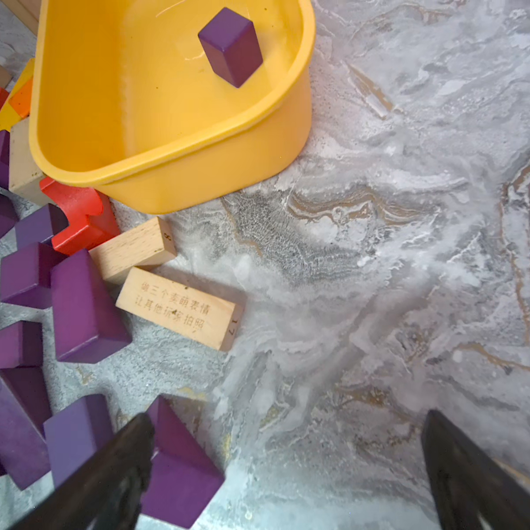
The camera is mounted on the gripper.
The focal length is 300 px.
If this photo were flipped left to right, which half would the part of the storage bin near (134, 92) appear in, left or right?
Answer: right
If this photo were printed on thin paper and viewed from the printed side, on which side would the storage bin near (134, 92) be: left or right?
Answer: left
